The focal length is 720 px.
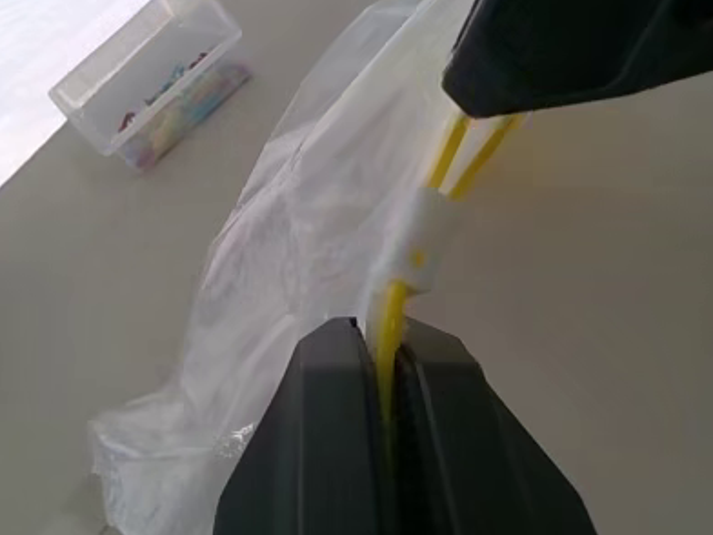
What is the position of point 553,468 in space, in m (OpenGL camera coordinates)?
(0.018, -0.019, -0.069)

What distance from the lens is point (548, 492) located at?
6.6cm

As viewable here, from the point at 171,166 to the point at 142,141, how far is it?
0.118 ft

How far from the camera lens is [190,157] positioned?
38.4 cm

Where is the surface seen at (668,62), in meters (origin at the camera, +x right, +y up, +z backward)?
(0.029, 0.019, -0.070)

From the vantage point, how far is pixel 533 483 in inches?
2.61

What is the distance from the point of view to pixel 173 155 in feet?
1.31

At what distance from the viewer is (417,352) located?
0.08 m

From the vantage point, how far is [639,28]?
0.07 m

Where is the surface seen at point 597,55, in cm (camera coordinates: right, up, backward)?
(2.3, 2.0, -7.1)

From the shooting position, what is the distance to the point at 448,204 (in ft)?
0.30

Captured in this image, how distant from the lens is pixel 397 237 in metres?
0.09

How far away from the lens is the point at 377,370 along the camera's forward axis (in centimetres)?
8.0
